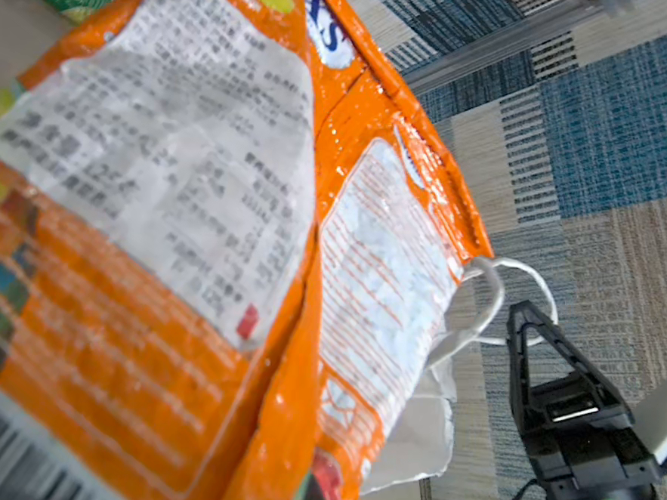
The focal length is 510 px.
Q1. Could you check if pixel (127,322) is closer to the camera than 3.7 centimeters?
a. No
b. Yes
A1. a

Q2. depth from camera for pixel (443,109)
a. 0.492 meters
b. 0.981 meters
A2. b

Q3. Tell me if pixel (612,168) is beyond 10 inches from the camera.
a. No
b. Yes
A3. b

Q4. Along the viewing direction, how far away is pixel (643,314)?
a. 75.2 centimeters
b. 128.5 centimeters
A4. a

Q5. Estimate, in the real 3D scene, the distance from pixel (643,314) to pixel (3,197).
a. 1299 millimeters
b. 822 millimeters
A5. b

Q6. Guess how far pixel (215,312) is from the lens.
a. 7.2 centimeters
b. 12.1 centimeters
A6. a

